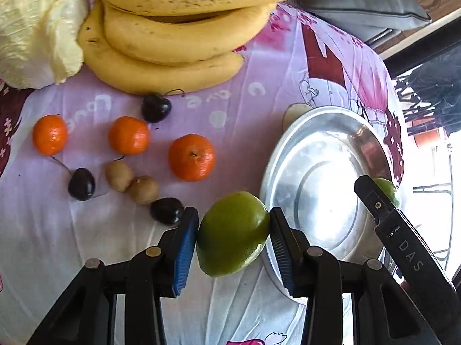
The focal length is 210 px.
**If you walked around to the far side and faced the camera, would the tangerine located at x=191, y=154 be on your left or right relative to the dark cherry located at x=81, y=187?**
left

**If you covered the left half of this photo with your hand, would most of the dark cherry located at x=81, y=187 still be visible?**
no

